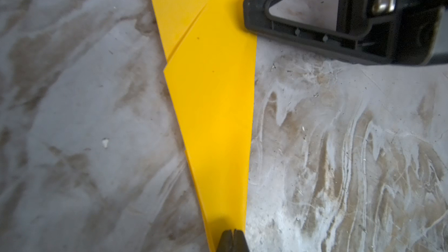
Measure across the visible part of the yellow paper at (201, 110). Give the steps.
True span ≈ 4.6 cm
Edge pixels: (174, 109), (252, 113)
Span in the image = √((252 - 174)² + (113 - 109)²) = 78 px
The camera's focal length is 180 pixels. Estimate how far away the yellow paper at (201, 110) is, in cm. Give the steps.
Depth = focal length × true span / span in the image = 180 × 4.6 / 78 = 10.6 cm
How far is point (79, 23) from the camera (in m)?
0.09
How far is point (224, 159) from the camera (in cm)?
10.2
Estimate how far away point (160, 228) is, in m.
0.09
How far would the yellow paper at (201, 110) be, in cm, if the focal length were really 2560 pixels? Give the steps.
Depth = focal length × true span / span in the image = 2560 × 4.6 / 78 = 151.0 cm
